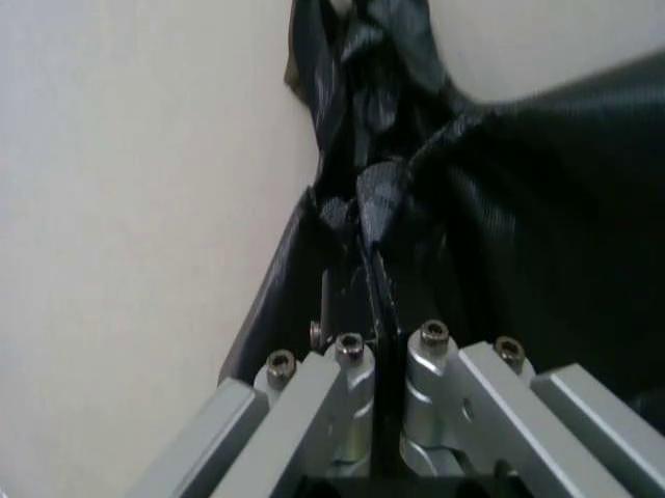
more distant of pixel (97, 276) / the garbage bag at (378, 197)	Pixel (97, 276)
farther of pixel (70, 353) and pixel (43, 425)	Pixel (43, 425)
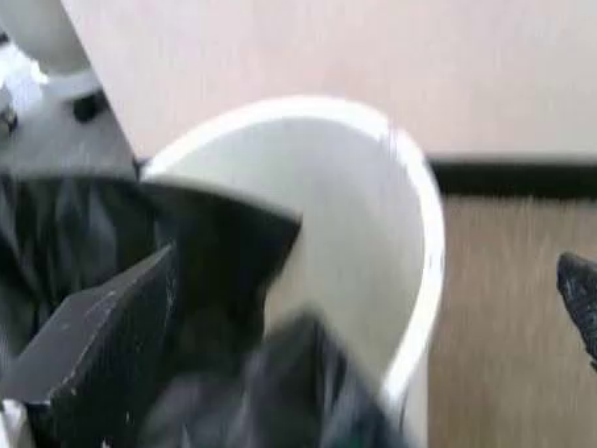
more distant of pixel (57, 113) / the garbage bag at (75, 235)	Pixel (57, 113)
farther of the trash bin at (357, 207) and pixel (32, 229)	The trash bin at (357, 207)
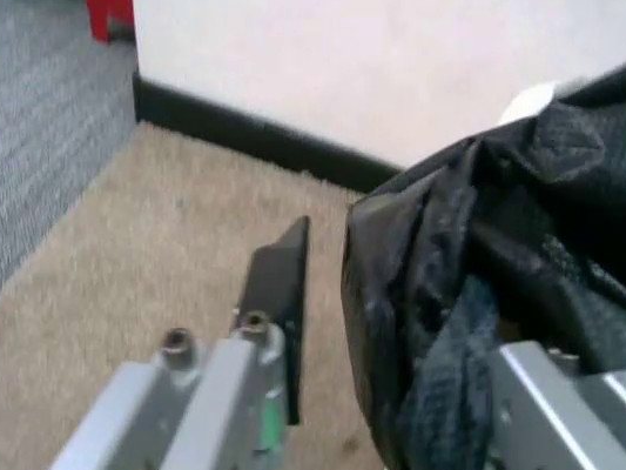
more distant of pixel (120, 95) / pixel (385, 0)	Pixel (120, 95)
farther of pixel (130, 303) and pixel (45, 427)	Pixel (130, 303)
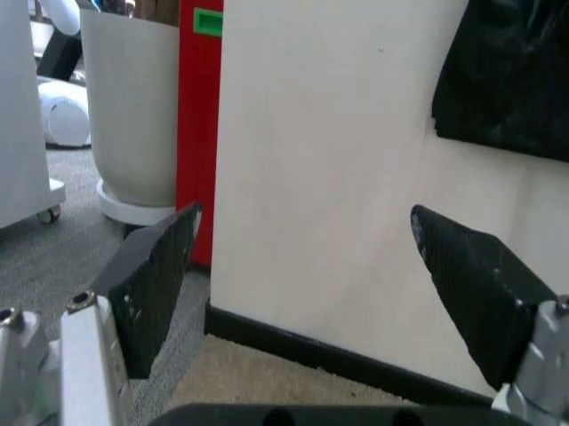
more distant of the red panel at (199, 125) / pixel (425, 386)	The red panel at (199, 125)
farther of the white plant pot at (133, 116) and pixel (172, 202)	Pixel (172, 202)
